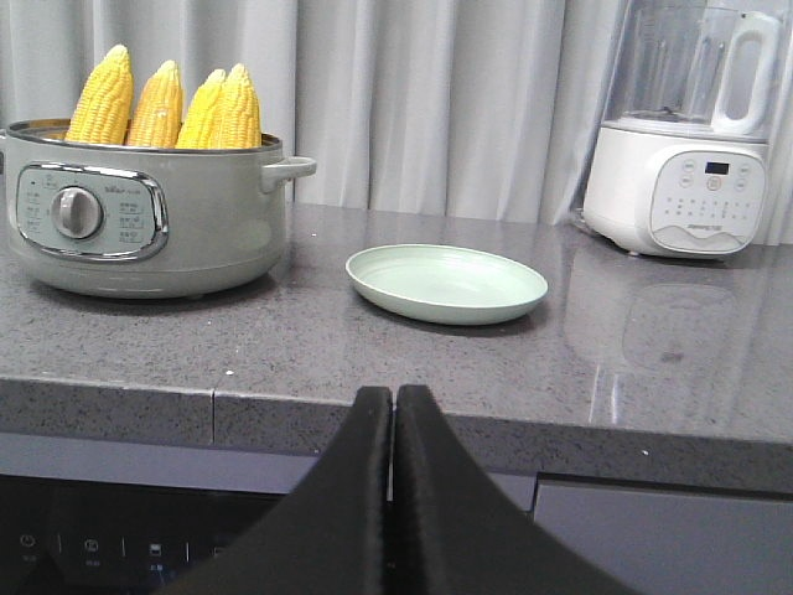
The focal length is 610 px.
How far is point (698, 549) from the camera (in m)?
0.447
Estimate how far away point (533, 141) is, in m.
0.976
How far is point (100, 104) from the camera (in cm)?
60.1
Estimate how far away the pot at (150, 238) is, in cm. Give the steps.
True size ≈ 12.1 cm
Edge pixels: (146, 296), (158, 149)
Apparent size = √((158 - 146)² + (296 - 149)²) = 147 px
Distance = focal length × true size / apparent size = 610 × 12.1 / 147 = 50.2 cm
